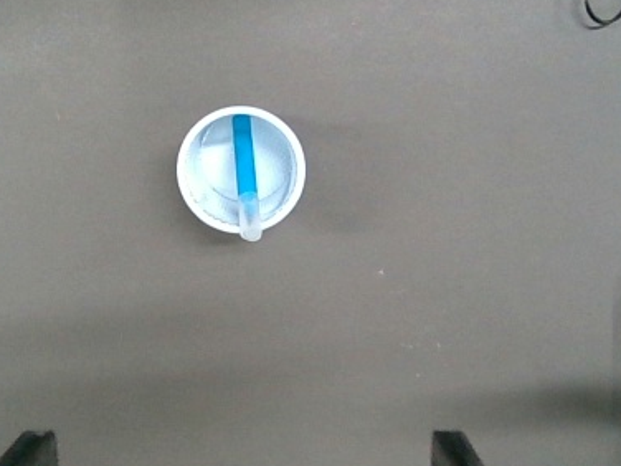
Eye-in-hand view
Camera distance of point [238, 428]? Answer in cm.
It's 60 cm away.
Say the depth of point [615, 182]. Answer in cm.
Somewhere near 57 cm.
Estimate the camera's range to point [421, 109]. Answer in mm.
It's 547 mm away.
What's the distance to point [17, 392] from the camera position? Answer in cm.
Somewhere near 58 cm.
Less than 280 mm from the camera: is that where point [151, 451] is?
no
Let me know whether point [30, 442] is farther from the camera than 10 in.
no
